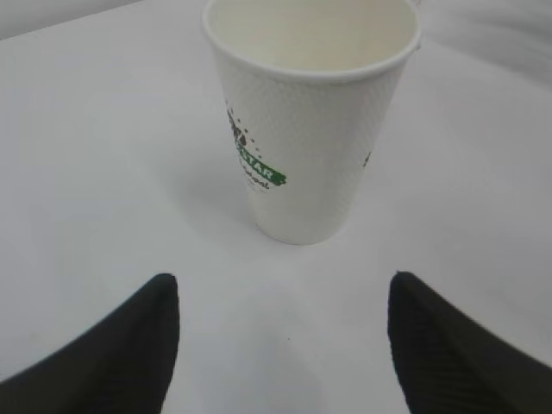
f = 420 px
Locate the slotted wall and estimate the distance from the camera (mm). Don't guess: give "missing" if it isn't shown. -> missing
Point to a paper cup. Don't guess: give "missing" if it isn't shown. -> [310, 121]
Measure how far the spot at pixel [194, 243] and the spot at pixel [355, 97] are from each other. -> 129 millimeters
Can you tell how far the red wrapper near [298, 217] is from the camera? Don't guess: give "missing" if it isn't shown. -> missing
